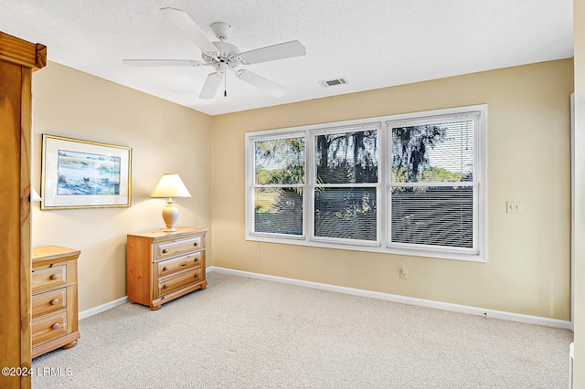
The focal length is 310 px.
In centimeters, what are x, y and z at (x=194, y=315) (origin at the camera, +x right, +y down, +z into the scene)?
(-100, 123, 312)

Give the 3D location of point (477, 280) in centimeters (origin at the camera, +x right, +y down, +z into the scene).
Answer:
(189, 88, 313)

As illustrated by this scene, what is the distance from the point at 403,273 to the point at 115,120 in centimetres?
366

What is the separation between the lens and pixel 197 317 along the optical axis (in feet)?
10.1

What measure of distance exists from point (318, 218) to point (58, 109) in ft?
9.88

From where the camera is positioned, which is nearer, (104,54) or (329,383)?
(329,383)

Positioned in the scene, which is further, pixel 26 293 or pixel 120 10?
pixel 120 10

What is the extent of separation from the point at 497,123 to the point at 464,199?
0.81m

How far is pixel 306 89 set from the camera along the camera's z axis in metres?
3.65

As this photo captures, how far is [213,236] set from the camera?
190 inches

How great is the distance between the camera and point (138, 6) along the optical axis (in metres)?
2.04

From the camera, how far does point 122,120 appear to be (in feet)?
11.5

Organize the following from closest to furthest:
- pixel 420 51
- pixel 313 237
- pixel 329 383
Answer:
pixel 329 383, pixel 420 51, pixel 313 237

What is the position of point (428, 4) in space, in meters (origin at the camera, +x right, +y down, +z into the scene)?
(0.89, -1.25, 2.01)

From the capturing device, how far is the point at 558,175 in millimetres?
2811

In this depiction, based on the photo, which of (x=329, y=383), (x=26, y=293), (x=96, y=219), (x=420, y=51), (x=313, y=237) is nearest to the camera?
(x=26, y=293)

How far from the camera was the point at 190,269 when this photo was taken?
3.76m

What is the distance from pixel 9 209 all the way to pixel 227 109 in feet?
12.1

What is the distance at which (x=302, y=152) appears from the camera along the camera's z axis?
4.13 m

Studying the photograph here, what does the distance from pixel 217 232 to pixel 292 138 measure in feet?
6.22

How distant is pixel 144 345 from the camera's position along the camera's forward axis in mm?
2514

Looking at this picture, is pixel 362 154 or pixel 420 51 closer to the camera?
pixel 420 51

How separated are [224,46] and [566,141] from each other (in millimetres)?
3087
